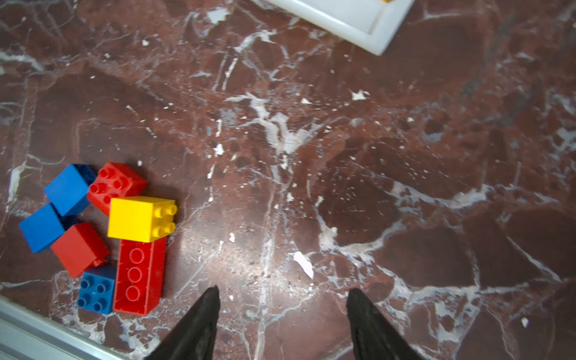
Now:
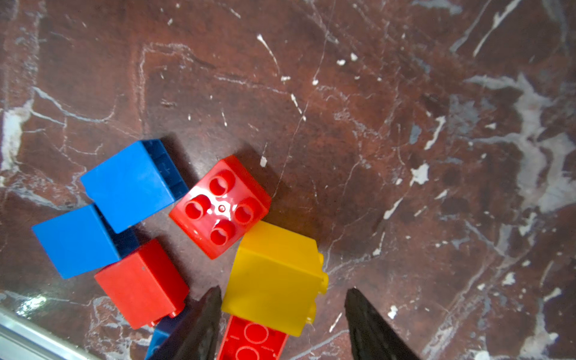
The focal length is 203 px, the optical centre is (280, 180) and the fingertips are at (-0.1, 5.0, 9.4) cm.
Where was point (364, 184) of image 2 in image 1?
[192, 162]
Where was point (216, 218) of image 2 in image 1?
[107, 191]
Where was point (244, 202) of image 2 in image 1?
[118, 178]
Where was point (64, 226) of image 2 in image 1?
[34, 218]
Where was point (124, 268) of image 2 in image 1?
[66, 237]
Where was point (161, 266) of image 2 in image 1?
[89, 235]
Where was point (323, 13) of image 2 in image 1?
[153, 90]
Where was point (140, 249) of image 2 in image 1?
[76, 224]
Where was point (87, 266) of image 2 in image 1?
[47, 240]
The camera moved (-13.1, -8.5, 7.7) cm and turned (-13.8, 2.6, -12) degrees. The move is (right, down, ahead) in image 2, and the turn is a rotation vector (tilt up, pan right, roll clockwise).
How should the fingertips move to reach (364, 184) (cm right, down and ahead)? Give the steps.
Match in image 1: (192, 162)
Lens distortion: small
Corrected for the turn = (192, 162) rotated by (13.8, -2.6, 12) degrees = (186, 89)
Shift in x = 186 - 364 = -178 px
Pixels from centre = 186 - 280 = -94 px
Depth = (focal length · move right - pixels from centre · move ahead) / shift = (203 · (-13.1) - (-94) · 7.7) / (-178) = (-2659.3 - (-723.8)) / (-178) = -1935.5 / (-178) = 10.9 cm
Right of the camera = (x - centre x) · depth / focal length = (364 - 280) · 10.9 / 203 = 4.5 cm
Down from the camera = (y - centre y) · depth / focal length = (184 - 180) · 10.9 / 203 = 0.2 cm
Offset = (right, down, depth) - fingertips = (4.5, 0.2, 10.9) - (-0.1, 5.0, 9.4) = (4.6, -4.8, 1.5) cm
Between the fingers? no
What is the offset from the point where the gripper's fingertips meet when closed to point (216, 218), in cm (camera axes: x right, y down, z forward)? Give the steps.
Match in image 1: (107, 191)
Lens distortion: small
Corrected for the turn = (107, 191) rotated by (13.8, -2.6, 12) degrees = (90, 101)
Shift in x = 90 - 216 = -126 px
Pixels from centre = 90 - 280 = -190 px
Depth = (focal length · move right - pixels from centre · move ahead) / shift = (203 · (-13.1) - (-190) · 7.7) / (-126) = (-2659.3 - (-1463)) / (-126) = -1196.3 / (-126) = 9.5 cm
Right of the camera = (x - centre x) · depth / focal length = (216 - 280) · 9.5 / 203 = -3.0 cm
Down from the camera = (y - centre y) · depth / focal length = (218 - 180) · 9.5 / 203 = 1.8 cm
Offset = (right, down, depth) - fingertips = (-3.0, 1.8, 9.5) - (-0.1, 5.0, 9.4) = (-2.9, -3.2, 0.1) cm
Between the fingers? no
